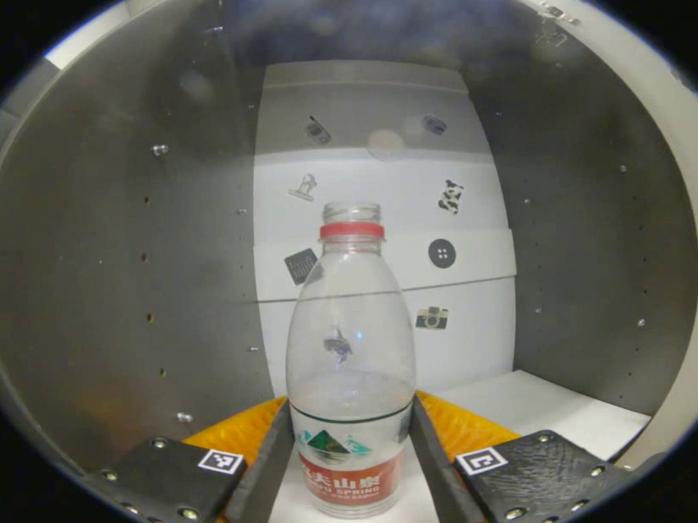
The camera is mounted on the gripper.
Which one is deeper in the image, the point at column 189, row 428 or the point at column 483, row 122?
The point at column 483, row 122
The point at column 480, row 182 is how far from the point at column 297, row 96?
~0.348 meters
Give me the range from the camera to the point at column 297, row 96.
~0.379 meters
Please estimate how far the point at column 300, row 102 lies from the point at column 514, row 346.
~0.581 meters
Check: the point at column 486, row 182 nearer than 0.62 meters to camera? (yes/no)
Yes
I'd like the distance from the camera to the point at column 300, row 102.
~0.378 meters
